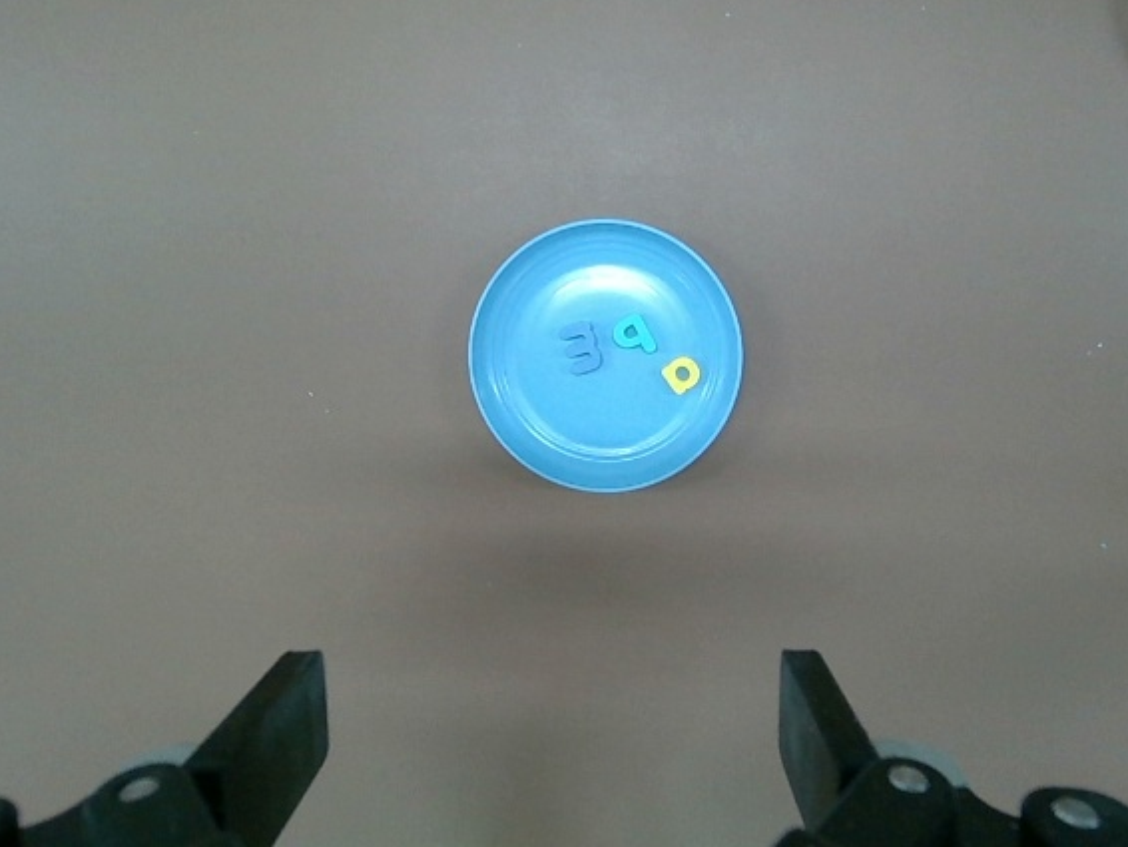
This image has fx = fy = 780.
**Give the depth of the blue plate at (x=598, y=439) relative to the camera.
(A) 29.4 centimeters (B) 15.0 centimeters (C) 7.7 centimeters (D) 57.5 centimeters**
(D) 57.5 centimeters

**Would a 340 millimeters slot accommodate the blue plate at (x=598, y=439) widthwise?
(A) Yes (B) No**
(A) Yes

